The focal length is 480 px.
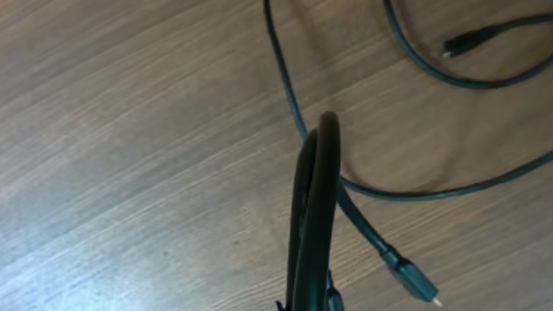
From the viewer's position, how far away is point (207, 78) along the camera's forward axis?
41.4cm

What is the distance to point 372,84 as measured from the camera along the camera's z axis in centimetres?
38.5

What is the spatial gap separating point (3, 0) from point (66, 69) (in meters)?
0.09

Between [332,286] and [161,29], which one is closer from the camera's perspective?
[332,286]

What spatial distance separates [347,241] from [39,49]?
1.060 feet

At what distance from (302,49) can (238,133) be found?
0.284 ft

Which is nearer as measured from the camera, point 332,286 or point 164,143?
point 332,286

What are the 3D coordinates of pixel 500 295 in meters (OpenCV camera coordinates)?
(0.171, 0.107, 0.356)

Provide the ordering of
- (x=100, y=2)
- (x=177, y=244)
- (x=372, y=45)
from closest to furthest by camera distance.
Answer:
(x=372, y=45) → (x=177, y=244) → (x=100, y=2)

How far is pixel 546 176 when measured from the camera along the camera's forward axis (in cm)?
35.4

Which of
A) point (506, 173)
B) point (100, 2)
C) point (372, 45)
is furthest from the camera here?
point (100, 2)

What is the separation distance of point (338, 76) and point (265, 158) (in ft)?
0.29

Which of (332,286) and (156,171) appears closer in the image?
(332,286)

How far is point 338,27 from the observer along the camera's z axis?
393 mm

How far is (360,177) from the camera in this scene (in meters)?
0.38

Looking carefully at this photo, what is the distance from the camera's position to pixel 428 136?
374 millimetres

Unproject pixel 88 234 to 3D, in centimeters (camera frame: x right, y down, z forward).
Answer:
(-16.3, 6.9, 42.8)

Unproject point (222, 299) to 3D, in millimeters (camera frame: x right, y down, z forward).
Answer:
(-44, 120, 401)

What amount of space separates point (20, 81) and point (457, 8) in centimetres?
38.6

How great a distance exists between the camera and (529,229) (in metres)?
0.35

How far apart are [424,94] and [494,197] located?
0.315 ft

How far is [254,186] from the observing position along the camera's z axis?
400 mm

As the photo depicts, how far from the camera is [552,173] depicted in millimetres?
353
